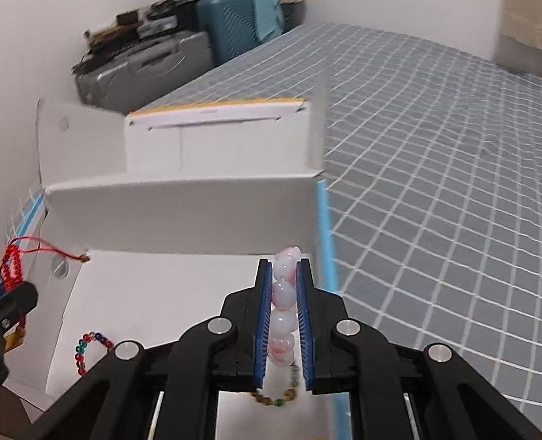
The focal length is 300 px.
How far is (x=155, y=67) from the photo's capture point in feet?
2.544

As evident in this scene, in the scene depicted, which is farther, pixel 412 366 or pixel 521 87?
pixel 521 87

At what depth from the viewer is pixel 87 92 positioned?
0.710m

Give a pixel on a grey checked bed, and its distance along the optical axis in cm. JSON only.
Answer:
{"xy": [472, 181], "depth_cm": 43.2}

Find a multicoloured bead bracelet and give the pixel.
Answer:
(88, 347)

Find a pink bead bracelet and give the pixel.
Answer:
(283, 301)

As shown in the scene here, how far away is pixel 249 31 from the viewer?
3.172 feet

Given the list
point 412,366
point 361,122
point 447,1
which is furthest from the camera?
point 447,1

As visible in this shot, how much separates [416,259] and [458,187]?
0.620 ft

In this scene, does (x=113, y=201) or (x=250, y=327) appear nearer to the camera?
(x=250, y=327)

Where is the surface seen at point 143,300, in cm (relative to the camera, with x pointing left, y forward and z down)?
(15.3, 32.5, 9.9)

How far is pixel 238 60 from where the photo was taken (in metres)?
0.902

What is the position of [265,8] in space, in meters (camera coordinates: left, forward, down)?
(0.034, 0.954, -0.824)

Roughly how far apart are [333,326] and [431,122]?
25.80 inches

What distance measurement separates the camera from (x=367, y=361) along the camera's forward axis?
6.3 centimetres

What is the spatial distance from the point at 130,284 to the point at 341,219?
0.289m

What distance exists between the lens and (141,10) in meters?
0.763

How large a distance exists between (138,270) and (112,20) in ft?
3.072

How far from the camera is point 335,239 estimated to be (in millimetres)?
368

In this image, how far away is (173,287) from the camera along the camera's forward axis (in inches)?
13.16
